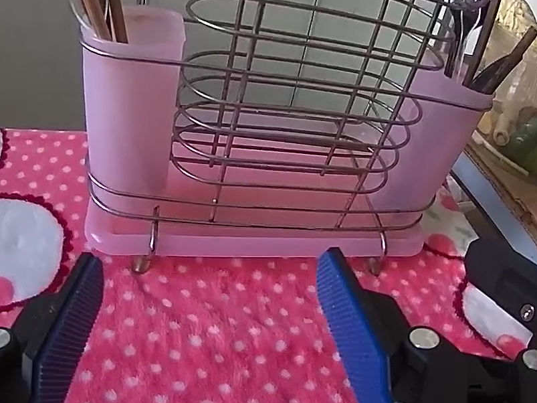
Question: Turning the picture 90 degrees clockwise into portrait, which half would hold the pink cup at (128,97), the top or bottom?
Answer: top

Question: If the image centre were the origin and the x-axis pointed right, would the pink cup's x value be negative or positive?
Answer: negative

